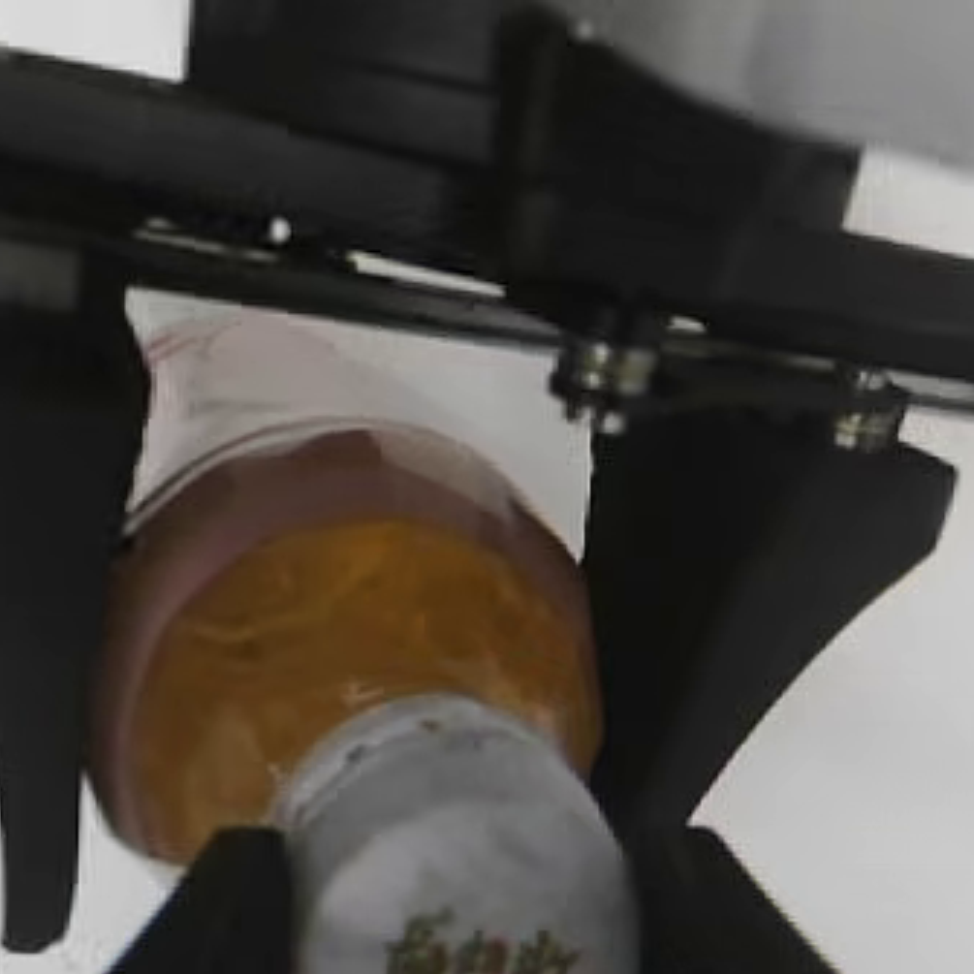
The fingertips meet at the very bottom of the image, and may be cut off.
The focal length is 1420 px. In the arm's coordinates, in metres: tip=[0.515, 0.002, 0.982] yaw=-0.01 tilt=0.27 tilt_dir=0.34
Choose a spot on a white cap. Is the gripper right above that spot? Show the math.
White cap: pixel (457, 937)
Spot straight below the gripper: (467, 943)
Error right in the picture ≈ -0.004 m
Error up in the picture ≈ 0.007 m
Picture right, in the arm's axes = (cos(yaw), sin(yaw)) = (cos(-0.01), sin(-0.01)) = (1.000, -0.010)
Picture up, in the arm's axes = (-sin(yaw), cos(yaw)) = (0.010, 1.000)
Move = error right × picture right + error up × picture up = -0.004 × (1.000, -0.010) + 0.007 × (0.010, 1.000) = (-0.004, 0.007) m
New position = tip + move = (0.515, 0.002) + (-0.004, 0.007) = (0.511, 0.009) m
Distance to move = √((-0.004)² + 0.007²) = 0.008 m
Lined up (within 0.02 m)? 0.008 < 0.02, so yes
